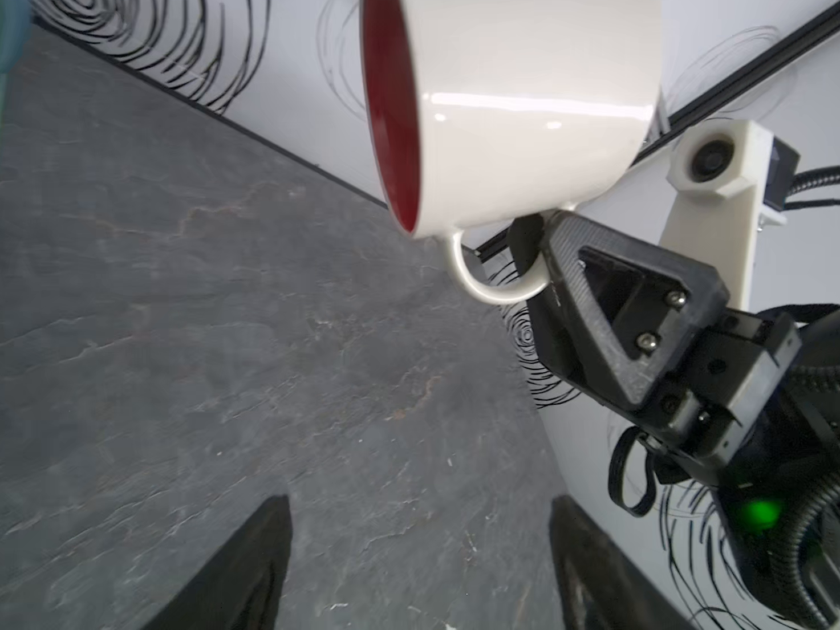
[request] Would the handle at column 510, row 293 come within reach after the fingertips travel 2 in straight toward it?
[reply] no
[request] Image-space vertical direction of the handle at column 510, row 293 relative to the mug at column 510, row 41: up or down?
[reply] down
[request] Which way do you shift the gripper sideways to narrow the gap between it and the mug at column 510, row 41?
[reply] right
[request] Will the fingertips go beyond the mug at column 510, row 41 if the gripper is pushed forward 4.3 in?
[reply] yes
